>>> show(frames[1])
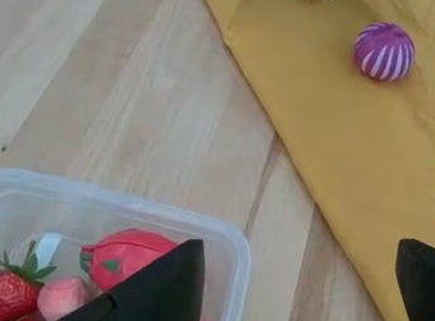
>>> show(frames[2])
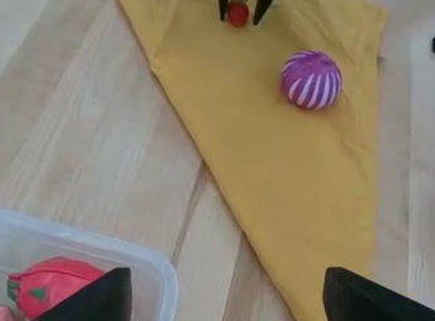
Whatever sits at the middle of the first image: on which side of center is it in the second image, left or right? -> left
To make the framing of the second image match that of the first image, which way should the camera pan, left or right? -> left
